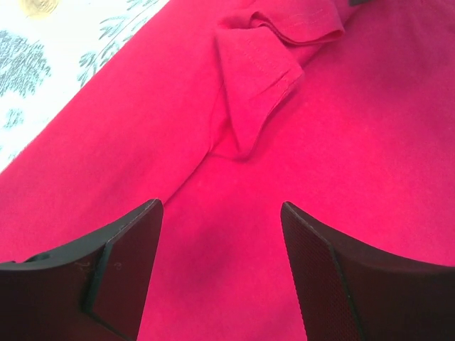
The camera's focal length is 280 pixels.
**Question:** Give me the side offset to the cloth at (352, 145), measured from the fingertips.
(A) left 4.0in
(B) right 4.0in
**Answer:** (B)

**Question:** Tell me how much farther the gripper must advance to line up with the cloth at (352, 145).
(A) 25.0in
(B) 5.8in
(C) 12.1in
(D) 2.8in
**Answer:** (D)

